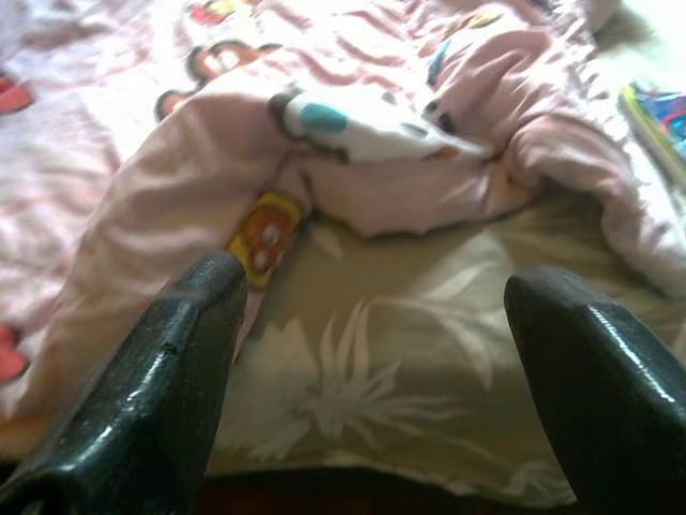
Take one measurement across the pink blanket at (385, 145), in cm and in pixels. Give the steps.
True size ≈ 40.9 cm
Opposite edges: (30, 210), (588, 109)
Size in the image = sqrt((588 - 30)^2 + (210 - 109)^2) = 567 px
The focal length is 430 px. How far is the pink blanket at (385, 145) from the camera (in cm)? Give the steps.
Depth = focal length * true size / size in the image = 430 * 40.9 / 567 = 31.0 cm
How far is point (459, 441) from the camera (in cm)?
34.1
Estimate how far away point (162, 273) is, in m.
0.251
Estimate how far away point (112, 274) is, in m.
0.244
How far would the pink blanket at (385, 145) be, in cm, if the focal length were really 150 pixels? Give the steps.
Depth = focal length * true size / size in the image = 150 * 40.9 / 567 = 10.8 cm
